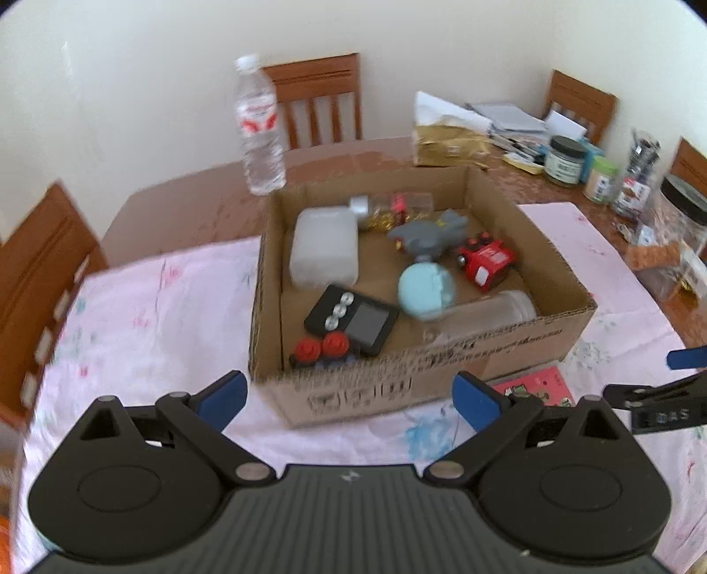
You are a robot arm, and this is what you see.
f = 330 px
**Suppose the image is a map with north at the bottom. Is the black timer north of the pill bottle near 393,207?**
yes

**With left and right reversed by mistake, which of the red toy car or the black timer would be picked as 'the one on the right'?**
the black timer

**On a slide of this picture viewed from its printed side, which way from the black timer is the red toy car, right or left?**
right

